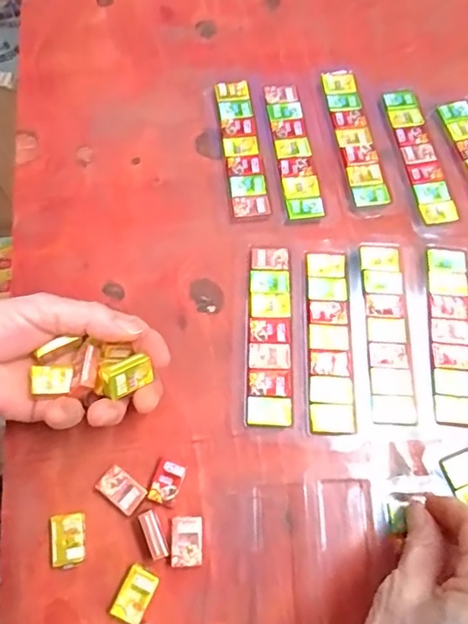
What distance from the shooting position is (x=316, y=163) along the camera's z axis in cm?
36.4

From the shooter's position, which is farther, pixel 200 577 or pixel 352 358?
pixel 352 358

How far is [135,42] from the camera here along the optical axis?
40.8 cm

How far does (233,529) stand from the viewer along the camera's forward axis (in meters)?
0.28

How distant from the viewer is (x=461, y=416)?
302 millimetres

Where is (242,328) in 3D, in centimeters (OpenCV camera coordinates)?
(0.6, 1.1, 31.7)

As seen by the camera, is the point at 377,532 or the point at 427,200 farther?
the point at 427,200

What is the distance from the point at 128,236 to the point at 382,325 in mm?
183

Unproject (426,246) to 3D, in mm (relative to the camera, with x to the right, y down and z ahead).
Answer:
(134, -46, 343)

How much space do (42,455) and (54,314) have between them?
91 mm

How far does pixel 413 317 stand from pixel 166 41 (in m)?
0.30

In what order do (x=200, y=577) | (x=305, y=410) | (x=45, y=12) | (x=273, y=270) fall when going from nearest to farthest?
(x=200, y=577)
(x=305, y=410)
(x=273, y=270)
(x=45, y=12)

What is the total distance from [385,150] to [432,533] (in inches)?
10.49

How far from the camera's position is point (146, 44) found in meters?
0.41

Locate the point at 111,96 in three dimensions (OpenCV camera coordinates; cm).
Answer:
(-9.7, -17.1, 39.2)

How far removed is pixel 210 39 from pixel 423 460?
0.37m

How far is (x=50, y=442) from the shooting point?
29.1 cm

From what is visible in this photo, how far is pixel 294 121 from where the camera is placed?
37.7 cm

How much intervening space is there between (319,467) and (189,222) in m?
0.18

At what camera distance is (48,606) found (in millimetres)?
261

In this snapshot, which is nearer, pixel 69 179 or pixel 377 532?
pixel 377 532

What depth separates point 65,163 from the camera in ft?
1.20

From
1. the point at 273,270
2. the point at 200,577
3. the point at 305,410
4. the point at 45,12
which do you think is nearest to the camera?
the point at 200,577
